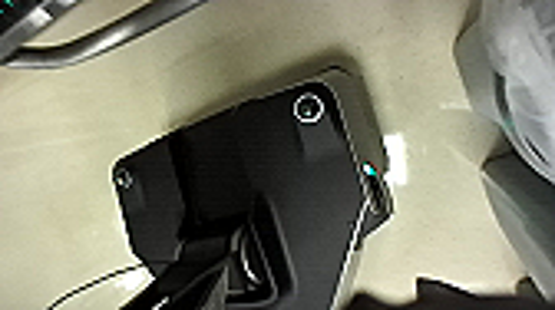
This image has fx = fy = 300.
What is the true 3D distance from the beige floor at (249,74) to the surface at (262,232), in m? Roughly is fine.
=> ~0.50 m
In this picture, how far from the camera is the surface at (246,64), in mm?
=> ~884 mm
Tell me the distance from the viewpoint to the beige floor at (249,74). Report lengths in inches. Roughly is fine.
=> ~35 in
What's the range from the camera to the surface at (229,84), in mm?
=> ~917 mm
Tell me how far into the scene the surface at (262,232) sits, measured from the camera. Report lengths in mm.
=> ~589 mm
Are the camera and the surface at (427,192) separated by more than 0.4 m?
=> yes
